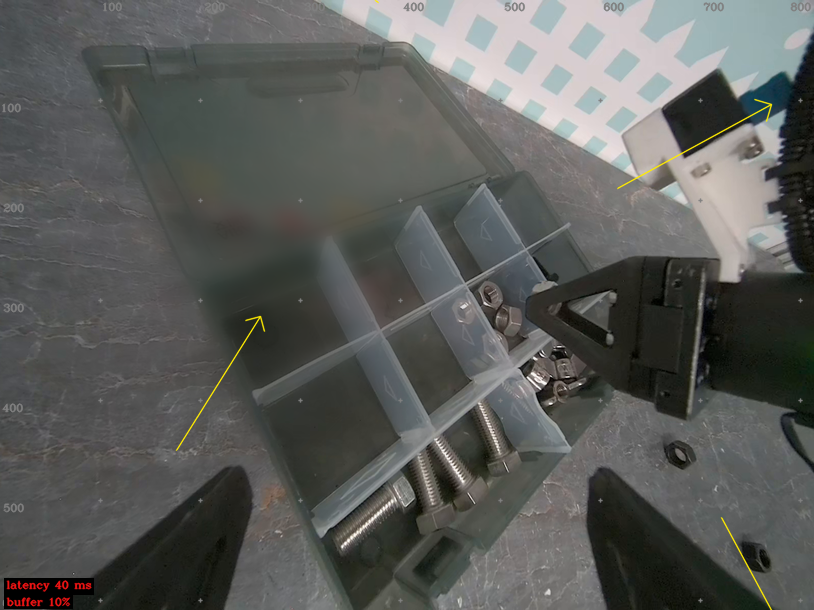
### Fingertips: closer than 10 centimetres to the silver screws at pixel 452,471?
No.

